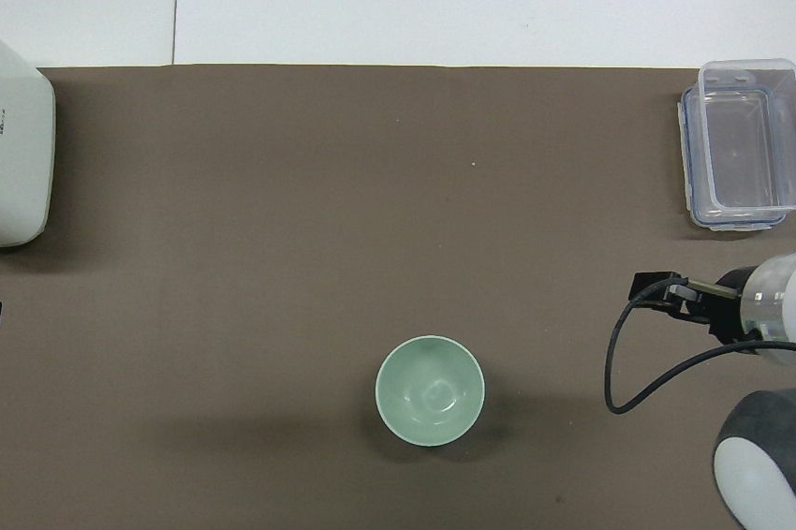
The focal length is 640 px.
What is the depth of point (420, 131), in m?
0.891
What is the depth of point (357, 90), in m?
0.893
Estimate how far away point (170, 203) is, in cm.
87.8
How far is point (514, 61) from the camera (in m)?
0.905
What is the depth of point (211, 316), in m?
0.864
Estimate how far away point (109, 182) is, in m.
0.884
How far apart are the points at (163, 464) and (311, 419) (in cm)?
20.1
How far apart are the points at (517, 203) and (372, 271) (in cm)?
22.0
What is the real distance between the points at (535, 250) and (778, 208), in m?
0.336
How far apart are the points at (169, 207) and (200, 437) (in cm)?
31.7
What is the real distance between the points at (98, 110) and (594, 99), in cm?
69.1
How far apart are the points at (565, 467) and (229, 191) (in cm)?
58.7
